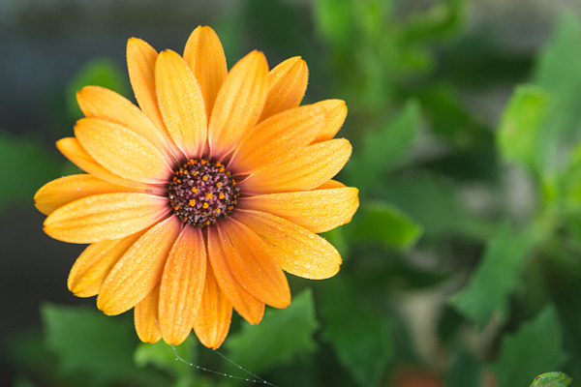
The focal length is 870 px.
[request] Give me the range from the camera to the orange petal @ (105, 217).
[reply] 15.0 centimeters
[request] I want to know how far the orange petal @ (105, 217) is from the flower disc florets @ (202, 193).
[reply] 2.5 centimeters
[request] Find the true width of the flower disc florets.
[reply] 1.3 centimeters
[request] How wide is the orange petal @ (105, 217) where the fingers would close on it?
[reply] 0.8 centimeters
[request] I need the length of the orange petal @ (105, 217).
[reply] 2.2 centimeters
